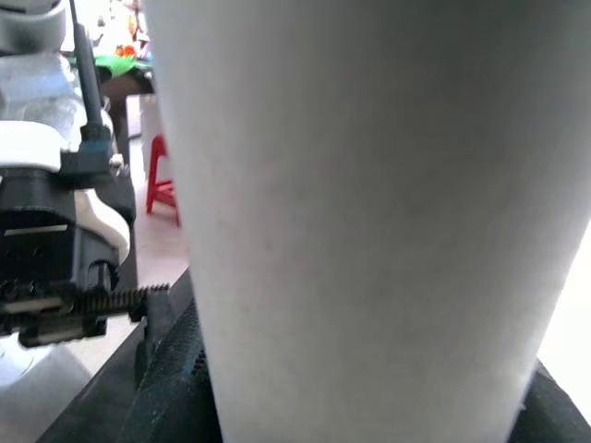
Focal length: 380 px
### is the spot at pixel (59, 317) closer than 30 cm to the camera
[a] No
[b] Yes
b

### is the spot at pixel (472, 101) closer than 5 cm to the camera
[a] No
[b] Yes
b

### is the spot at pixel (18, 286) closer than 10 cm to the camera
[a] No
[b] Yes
a

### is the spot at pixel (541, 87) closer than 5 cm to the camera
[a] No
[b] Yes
b

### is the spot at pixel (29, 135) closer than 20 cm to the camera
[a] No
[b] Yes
b

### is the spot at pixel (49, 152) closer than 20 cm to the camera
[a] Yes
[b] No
a

